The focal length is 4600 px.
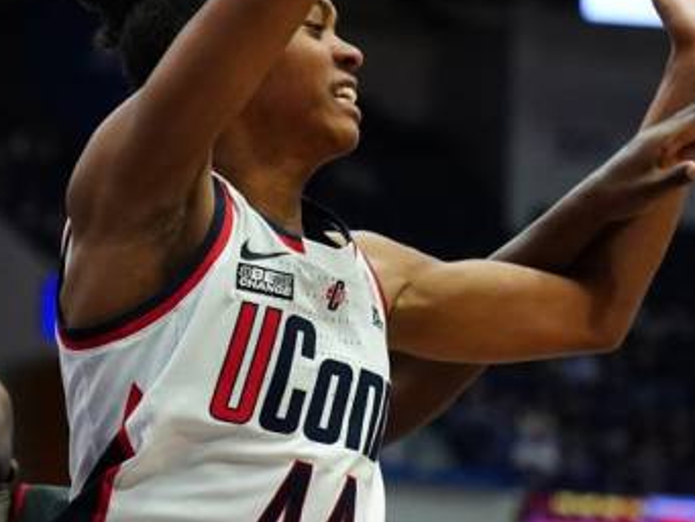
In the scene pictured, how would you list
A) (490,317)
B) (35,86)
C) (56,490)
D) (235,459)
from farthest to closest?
(35,86) → (56,490) → (490,317) → (235,459)

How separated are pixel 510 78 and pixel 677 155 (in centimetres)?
4470

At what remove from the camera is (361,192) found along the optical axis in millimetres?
48500

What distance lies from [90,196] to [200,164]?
179 millimetres

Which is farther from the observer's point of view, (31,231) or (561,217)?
(31,231)

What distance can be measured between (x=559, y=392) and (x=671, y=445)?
62.4 inches

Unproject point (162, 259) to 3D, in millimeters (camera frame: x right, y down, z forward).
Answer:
(-232, -1, 5762)

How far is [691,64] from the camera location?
6909mm

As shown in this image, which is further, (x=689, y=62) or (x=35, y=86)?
(x=35, y=86)

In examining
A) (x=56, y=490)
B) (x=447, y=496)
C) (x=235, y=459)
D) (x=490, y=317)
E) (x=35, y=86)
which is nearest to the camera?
(x=235, y=459)

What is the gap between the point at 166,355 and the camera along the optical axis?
226 inches

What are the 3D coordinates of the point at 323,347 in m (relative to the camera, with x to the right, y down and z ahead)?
(-0.03, 0.11, 5.95)

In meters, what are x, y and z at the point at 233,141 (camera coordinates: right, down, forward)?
(-0.16, -0.16, 6.28)

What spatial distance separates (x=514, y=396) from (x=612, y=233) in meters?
37.1

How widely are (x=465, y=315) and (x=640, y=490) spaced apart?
1354 inches

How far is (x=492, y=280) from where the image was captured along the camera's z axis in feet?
22.7

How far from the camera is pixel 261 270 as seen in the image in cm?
590

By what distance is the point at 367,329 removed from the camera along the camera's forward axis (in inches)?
242

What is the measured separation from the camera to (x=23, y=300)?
141 feet

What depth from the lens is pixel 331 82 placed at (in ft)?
20.5

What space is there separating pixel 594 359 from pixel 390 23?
7668 mm

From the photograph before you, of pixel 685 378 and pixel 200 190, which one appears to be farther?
pixel 685 378

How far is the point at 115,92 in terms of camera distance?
51.3 metres
